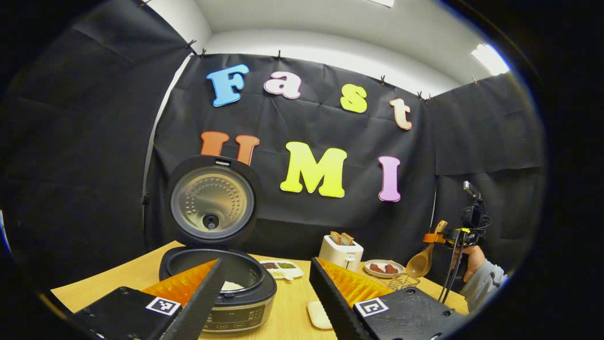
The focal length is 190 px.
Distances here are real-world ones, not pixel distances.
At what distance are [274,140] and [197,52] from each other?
995 millimetres

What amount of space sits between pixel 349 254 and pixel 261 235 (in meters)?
0.455

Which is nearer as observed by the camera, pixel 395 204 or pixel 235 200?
pixel 235 200

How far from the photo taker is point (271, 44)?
1.061 metres

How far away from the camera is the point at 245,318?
188 millimetres

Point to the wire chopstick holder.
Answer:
(402, 282)

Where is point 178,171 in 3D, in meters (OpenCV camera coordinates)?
(-0.251, -0.001, 0.318)

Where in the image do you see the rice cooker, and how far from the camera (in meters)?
(230, 295), 0.196 meters

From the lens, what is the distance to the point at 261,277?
0.921ft

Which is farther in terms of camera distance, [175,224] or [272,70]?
[272,70]

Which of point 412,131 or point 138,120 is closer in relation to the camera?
point 138,120

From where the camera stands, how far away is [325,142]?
0.992m

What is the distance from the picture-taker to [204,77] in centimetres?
90.6

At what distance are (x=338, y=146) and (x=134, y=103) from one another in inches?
43.88

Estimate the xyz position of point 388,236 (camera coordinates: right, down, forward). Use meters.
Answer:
(0.492, 0.401, 0.881)

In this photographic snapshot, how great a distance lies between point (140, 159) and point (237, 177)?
718 millimetres

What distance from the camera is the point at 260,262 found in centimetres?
62.6

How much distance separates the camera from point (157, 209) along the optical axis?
0.720m

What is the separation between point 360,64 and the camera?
1.172 meters
